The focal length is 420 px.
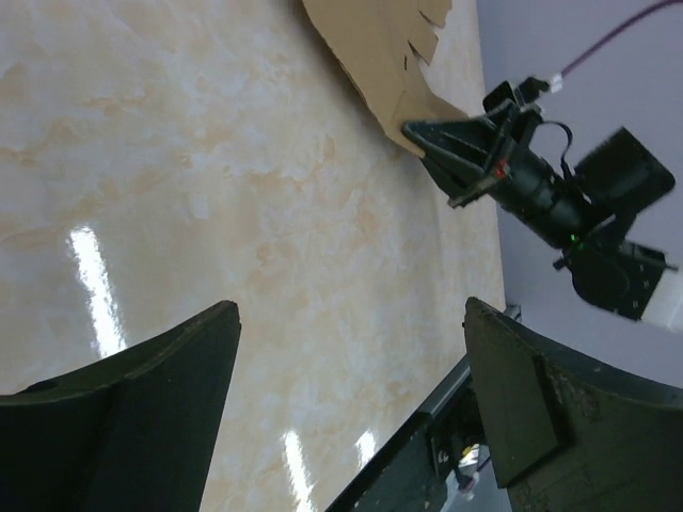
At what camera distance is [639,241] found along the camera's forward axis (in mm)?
627

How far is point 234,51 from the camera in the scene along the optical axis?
0.263 meters

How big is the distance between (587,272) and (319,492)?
299 mm

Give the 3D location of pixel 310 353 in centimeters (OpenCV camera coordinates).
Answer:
(-2.8, 7.3, 31.3)

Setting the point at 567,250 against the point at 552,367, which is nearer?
the point at 552,367

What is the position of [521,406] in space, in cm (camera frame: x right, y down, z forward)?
(4.1, 3.5, 9.7)

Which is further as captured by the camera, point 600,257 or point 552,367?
point 600,257

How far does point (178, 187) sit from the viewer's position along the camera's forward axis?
230 millimetres

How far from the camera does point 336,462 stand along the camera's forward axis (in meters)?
0.335

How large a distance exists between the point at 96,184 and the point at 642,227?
70.8 centimetres

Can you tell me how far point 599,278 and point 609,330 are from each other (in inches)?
15.86

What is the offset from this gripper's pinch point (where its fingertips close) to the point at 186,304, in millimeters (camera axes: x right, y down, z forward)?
(-91, 8, 83)

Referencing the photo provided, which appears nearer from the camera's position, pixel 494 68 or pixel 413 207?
pixel 413 207

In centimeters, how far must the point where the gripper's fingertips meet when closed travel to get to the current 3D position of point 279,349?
15.3

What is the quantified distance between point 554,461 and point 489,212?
24.20 inches

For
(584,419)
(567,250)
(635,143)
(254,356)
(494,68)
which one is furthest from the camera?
(494,68)

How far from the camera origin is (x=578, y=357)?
0.091m

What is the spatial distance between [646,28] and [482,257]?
1.281 ft

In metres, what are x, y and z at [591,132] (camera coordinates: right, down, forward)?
(0.381, -0.193, 0.642)

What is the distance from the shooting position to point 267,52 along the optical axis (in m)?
0.286

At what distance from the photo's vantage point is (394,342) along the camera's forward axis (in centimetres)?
41.2

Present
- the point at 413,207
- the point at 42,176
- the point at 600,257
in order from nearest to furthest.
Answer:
the point at 42,176, the point at 600,257, the point at 413,207

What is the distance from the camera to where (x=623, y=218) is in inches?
14.10

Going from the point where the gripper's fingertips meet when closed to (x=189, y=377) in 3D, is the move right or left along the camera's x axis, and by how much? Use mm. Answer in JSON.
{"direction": "left", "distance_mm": 41}

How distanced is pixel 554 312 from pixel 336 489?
0.565 metres

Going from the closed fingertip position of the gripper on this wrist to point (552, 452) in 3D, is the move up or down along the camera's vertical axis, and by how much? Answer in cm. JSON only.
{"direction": "down", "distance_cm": 2.0}

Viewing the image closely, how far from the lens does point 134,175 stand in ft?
0.690
